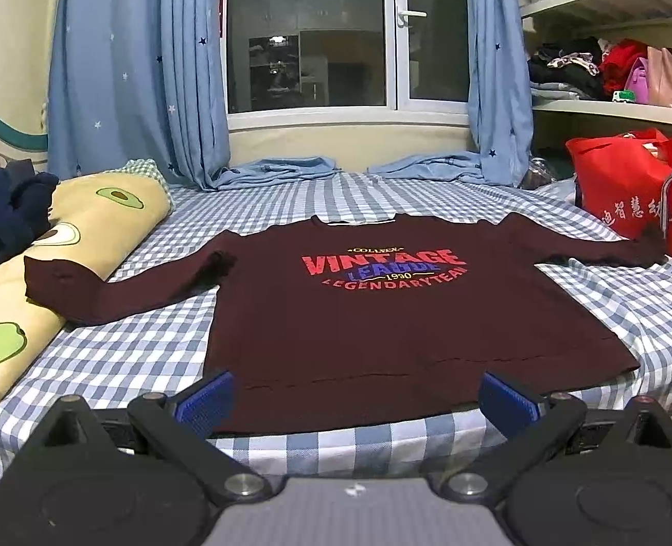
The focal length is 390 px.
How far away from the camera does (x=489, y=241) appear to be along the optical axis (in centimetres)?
71.5

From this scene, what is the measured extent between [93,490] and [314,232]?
2.447 feet

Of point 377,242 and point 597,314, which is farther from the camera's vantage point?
point 377,242

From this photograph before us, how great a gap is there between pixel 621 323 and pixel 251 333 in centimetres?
49.6

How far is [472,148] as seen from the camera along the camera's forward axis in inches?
66.02

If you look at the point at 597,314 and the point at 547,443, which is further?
the point at 597,314

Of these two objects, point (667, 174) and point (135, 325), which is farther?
point (667, 174)

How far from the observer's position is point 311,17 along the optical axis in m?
1.515

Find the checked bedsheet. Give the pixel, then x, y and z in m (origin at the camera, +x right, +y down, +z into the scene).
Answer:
(636, 316), at (0.431, 0.060, 0.423)

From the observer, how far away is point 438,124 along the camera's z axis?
5.394 feet

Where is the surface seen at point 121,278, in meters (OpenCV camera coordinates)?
(-0.406, 0.009, 0.640)

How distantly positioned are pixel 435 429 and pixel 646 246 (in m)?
0.773

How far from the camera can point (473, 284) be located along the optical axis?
0.537 m

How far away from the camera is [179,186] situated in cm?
146.1

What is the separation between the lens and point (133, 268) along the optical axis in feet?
2.247

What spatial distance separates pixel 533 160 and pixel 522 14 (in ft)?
2.498

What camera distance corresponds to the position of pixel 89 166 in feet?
4.594

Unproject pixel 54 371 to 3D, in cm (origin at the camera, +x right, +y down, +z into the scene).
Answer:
(-34.4, 11.6, 35.9)
